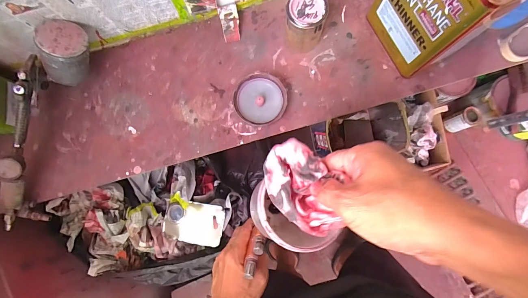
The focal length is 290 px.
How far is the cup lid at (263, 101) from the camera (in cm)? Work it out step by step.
Edge pixels: (233, 98), (287, 98)
Real size ≈ 10.9 cm
Size in the image = 287 - 233 = 54 px
Depth = focal length * real size / size in the image = 290 * 10.9 / 54 = 58.5 cm
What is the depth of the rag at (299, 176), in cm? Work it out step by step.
Edge pixels: (283, 142), (325, 235)
Real size ≈ 10.0 cm
Size in the image = sqrt((325 - 283)^2 + (235 - 142)^2) = 102 px
Depth = focal length * real size / size in the image = 290 * 10.0 / 102 = 28.4 cm
